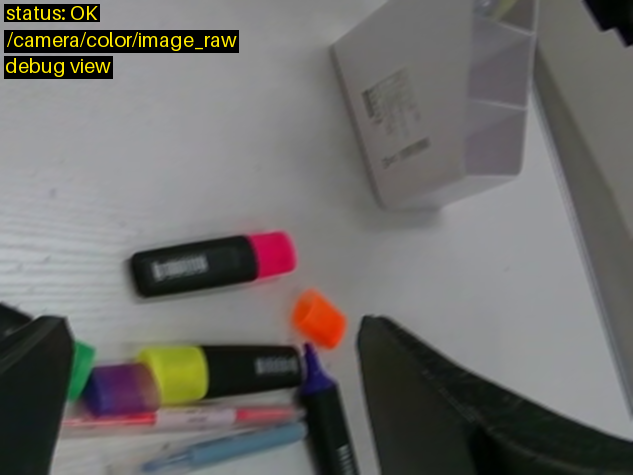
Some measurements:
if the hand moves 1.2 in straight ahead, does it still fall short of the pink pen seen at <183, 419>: Yes
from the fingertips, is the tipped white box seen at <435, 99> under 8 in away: No
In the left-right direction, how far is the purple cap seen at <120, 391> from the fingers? 2 in to the left
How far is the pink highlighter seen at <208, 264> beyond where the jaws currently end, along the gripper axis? 5 in
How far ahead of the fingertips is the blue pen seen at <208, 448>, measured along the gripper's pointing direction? 2 in
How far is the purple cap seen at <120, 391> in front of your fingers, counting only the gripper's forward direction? 2 in
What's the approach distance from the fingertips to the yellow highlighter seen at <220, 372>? 3 in
